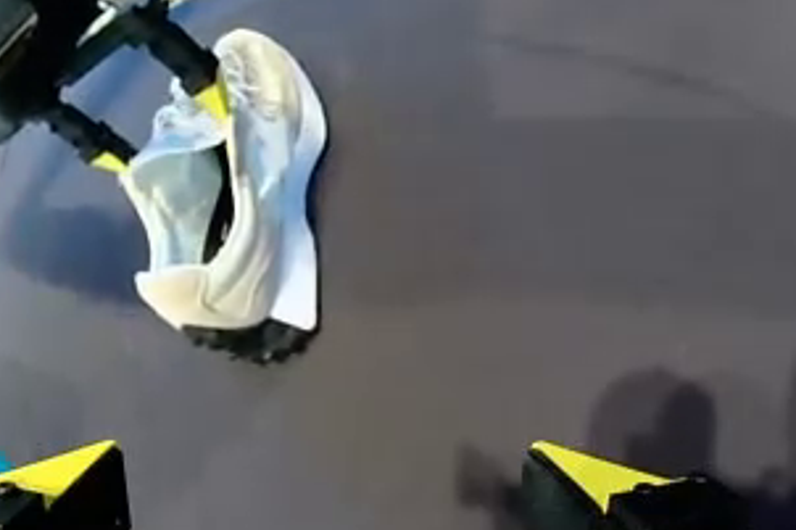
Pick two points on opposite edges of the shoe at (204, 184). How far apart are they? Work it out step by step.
Real size ≈ 13.7 cm
Edges: (122, 181), (306, 189)
Size in the image = √((306 − 122)² + (189 − 181)²) = 184 px
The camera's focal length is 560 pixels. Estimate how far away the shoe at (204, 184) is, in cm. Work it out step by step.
Depth = focal length × real size / size in the image = 560 × 13.7 / 184 = 41.7 cm
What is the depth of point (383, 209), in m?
0.396
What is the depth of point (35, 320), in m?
0.656
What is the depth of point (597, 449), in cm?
26.3
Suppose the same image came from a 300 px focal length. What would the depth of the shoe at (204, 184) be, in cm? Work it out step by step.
Depth = focal length × real size / size in the image = 300 × 13.7 / 184 = 22.3 cm
